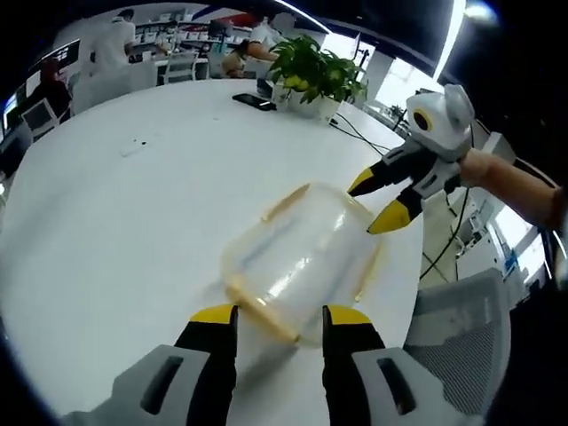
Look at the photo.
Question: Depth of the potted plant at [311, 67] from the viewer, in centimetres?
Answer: ~47.5 cm

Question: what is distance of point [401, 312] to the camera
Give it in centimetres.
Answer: ~22.2 cm

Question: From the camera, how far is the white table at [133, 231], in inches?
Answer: ~7.2 in

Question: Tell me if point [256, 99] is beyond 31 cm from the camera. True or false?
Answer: True

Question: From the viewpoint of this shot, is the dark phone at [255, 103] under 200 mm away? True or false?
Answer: False

